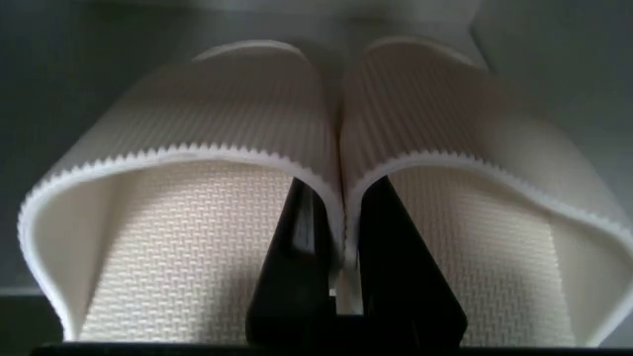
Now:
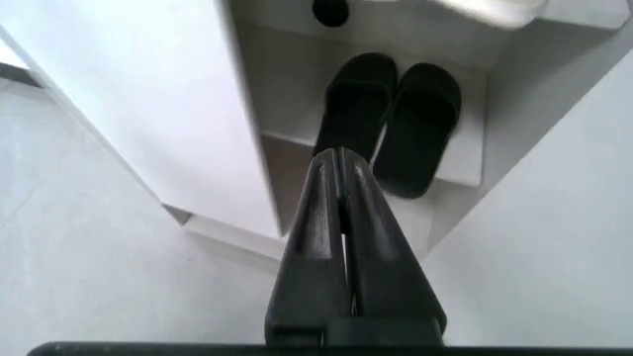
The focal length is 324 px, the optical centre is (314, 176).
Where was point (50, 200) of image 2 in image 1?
out of view
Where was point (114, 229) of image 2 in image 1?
out of view
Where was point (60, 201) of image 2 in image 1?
out of view
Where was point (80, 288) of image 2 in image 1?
out of view
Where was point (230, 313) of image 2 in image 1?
out of view
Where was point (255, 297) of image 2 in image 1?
out of view
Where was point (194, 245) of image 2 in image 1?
out of view
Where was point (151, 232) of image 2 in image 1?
out of view
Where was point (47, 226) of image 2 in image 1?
out of view
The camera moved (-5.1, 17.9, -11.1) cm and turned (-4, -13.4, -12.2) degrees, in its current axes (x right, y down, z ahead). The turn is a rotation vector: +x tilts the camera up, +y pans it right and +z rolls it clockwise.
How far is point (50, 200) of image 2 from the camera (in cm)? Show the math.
In image 1: out of view, so can't triangulate
Estimated depth ≈ 92.9 cm
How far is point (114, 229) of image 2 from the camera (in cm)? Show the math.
In image 1: out of view, so can't triangulate
Estimated depth ≈ 86.2 cm
